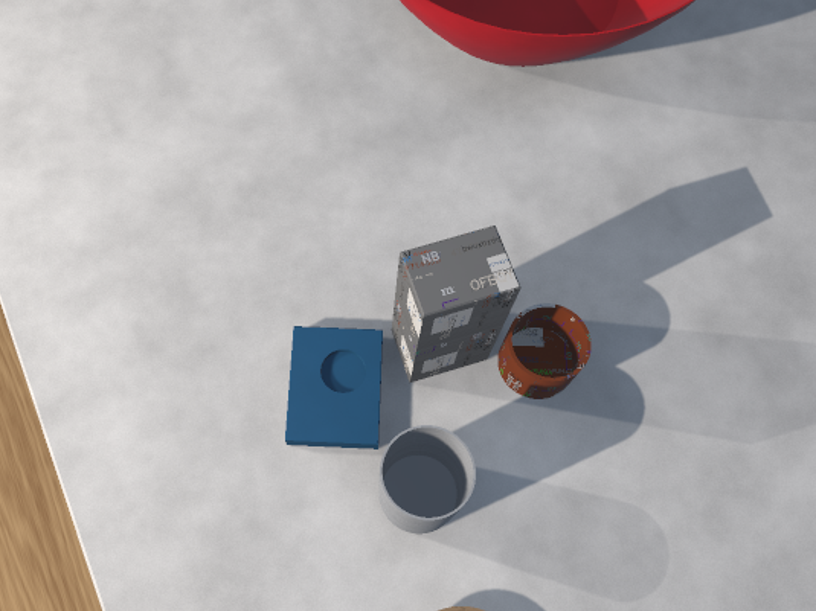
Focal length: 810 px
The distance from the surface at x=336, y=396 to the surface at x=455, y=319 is 97 mm.
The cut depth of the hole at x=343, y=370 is 4 mm.
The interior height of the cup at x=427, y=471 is 62 mm.
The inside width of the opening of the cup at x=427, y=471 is 43 mm.
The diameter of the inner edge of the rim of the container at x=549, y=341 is 40 mm.
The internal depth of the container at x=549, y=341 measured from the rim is 32 mm.
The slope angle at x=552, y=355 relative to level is 0°.
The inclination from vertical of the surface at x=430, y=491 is 90°.
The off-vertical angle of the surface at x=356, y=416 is 90°.
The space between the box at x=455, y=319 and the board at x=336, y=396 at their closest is 6 mm.
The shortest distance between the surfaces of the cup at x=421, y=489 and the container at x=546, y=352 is 59 mm.
